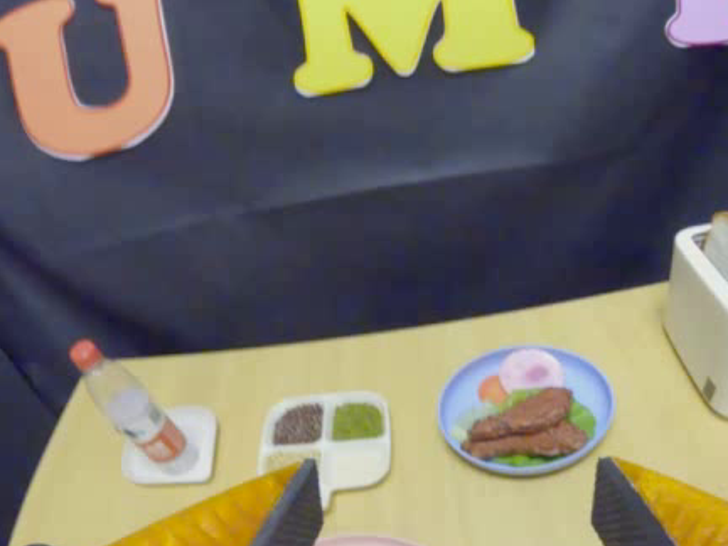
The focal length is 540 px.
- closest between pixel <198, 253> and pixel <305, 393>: pixel <305, 393>
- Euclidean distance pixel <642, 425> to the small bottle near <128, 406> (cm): 57
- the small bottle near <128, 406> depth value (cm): 54
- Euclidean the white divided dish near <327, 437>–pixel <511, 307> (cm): 44
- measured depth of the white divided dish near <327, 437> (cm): 62
